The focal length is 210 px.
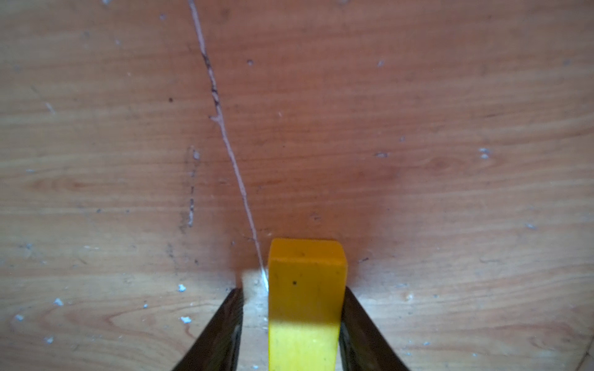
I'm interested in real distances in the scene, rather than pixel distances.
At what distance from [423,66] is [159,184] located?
0.10 metres

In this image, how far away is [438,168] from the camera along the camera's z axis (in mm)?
77

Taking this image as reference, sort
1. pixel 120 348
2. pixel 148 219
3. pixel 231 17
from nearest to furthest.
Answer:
pixel 231 17 → pixel 148 219 → pixel 120 348

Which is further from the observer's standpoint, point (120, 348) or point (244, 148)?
point (120, 348)

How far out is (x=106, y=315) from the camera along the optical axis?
105 millimetres

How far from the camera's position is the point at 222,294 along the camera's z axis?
3.84 inches

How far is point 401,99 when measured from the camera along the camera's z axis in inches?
2.80

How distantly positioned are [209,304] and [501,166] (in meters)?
0.13

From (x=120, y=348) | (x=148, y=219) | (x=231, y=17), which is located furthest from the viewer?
(x=120, y=348)

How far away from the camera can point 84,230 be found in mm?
91

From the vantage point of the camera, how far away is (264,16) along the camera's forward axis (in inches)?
2.61

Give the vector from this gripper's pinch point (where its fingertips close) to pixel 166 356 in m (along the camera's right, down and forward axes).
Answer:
(-0.067, 0.037, 0.016)

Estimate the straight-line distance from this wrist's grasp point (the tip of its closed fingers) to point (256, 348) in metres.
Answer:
0.04

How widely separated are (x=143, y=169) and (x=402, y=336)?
136 mm

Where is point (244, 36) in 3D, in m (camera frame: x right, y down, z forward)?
(-0.015, -0.044, 0.068)

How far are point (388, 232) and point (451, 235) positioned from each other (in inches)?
1.00

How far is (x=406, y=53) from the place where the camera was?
6.7 cm

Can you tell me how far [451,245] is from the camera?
0.281ft

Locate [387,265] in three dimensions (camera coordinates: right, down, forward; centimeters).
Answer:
(4.2, 3.4, 9.0)

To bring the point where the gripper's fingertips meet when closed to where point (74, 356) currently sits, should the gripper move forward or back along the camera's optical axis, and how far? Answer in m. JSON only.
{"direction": "forward", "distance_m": 0.019}

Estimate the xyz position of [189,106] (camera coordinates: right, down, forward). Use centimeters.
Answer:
(-3.7, -2.5, 7.5)

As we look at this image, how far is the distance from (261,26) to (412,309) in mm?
124

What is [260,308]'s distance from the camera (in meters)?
0.10

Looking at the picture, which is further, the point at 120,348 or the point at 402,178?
the point at 120,348

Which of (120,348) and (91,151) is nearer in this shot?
(91,151)

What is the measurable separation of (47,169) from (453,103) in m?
0.16

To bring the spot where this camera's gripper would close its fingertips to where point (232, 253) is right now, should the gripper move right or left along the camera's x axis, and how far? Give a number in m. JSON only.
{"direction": "left", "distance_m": 0.027}
